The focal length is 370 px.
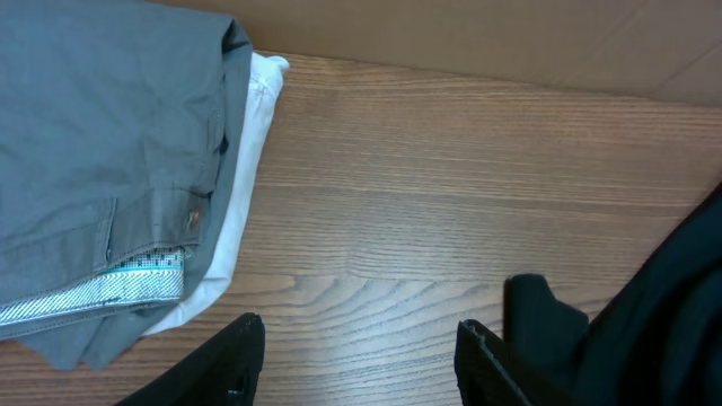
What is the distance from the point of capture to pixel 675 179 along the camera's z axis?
0.446 metres

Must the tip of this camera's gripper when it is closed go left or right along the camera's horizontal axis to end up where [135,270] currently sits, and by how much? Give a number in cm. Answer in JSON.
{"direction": "left", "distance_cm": 14.1}

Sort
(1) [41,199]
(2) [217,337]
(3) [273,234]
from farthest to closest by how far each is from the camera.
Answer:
1. (3) [273,234]
2. (1) [41,199]
3. (2) [217,337]

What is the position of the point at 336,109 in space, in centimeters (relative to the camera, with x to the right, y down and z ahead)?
(-2.8, -10.3, 40.1)

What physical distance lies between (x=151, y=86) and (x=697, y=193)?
59.4 cm

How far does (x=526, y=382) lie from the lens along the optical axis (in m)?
0.061

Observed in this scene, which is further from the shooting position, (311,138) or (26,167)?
(311,138)

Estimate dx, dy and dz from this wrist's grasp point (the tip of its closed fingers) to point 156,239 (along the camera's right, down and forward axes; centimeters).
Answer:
(-11.7, -1.3, 11.3)

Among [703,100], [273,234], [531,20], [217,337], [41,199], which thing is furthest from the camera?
[703,100]

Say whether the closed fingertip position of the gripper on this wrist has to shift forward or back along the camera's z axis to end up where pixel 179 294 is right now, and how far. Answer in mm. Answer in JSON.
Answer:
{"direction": "forward", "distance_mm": 151}

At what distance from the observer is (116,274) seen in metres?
0.225

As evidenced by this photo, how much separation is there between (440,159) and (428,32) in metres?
0.135

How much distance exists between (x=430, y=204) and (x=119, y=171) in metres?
0.270

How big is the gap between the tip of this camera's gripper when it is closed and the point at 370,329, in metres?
0.242

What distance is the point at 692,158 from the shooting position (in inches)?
18.28

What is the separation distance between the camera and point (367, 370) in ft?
1.022

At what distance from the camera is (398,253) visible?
1.161 ft

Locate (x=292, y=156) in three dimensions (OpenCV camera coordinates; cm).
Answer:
(-7.0, -4.8, 37.2)

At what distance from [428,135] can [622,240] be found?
24.4cm

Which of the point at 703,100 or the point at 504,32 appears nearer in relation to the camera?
the point at 504,32

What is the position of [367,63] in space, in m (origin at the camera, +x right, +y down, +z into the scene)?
(0.006, -0.165, 0.430)

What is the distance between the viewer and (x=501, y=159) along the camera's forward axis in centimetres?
41.3

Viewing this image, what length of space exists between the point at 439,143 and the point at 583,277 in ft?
0.675

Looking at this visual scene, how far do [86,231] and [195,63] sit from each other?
0.133 meters

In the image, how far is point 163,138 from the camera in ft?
0.776

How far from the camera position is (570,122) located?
0.451 meters
